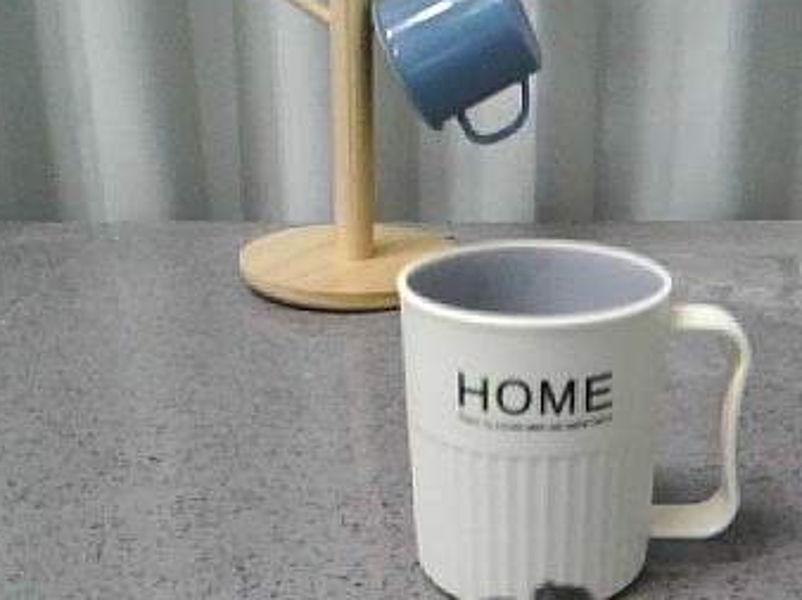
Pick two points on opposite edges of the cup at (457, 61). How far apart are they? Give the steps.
Actual size: about 6.9 cm
Opposite edges: (405, 87), (529, 27)
Size in pixels = sqrt((529 - 405)^2 + (87 - 27)^2) = 138 px
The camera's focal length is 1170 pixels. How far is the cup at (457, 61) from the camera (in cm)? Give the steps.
Distance = focal length * actual size / size in pixels = 1170 * 6.9 / 138 = 58.5 cm
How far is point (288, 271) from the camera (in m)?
0.634
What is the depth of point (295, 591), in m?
0.368
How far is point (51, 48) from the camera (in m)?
0.760
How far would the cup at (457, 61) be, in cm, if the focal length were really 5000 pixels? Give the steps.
Distance = focal length * actual size / size in pixels = 5000 * 6.9 / 138 = 250.0 cm
